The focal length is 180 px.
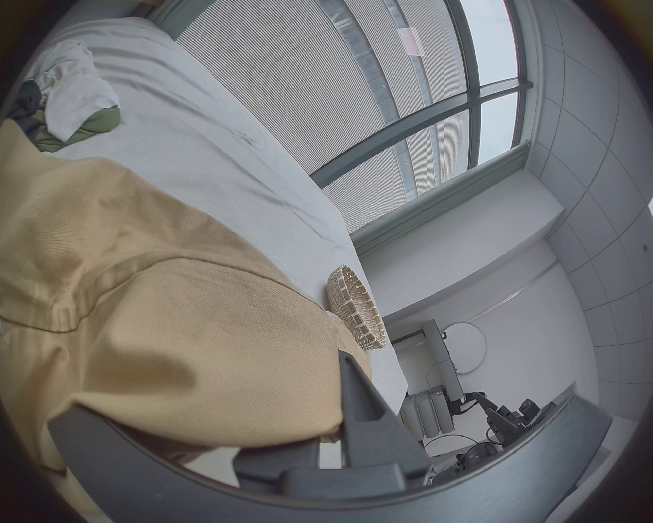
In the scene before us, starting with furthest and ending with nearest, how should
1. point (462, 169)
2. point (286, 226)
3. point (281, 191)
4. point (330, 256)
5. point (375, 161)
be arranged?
point (462, 169)
point (375, 161)
point (330, 256)
point (281, 191)
point (286, 226)

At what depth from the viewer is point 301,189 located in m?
0.81

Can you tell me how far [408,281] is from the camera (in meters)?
1.74

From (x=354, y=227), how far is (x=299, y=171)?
974 millimetres

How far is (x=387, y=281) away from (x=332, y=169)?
1254mm

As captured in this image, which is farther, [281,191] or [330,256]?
[330,256]

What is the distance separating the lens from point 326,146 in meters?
1.16

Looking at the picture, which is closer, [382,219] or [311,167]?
[311,167]

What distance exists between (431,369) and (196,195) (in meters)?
2.71

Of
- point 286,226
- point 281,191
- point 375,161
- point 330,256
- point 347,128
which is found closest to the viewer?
point 286,226

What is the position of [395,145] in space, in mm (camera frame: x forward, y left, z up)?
(1147, -538, 893)

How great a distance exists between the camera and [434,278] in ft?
5.30

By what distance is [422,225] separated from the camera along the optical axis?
6.003ft

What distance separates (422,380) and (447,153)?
2621mm

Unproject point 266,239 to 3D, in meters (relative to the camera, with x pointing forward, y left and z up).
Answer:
(0.375, 0.129, 0.049)

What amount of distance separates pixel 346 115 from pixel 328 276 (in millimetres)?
1135

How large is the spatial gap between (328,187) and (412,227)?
108.1 cm

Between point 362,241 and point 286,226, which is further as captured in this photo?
point 362,241

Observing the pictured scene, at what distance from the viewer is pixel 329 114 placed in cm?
96.3

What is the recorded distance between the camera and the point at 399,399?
603 millimetres

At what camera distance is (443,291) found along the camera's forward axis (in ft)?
5.36

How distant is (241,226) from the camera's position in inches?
12.50

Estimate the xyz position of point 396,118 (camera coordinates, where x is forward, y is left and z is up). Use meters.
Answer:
(1.061, -0.542, 1.097)
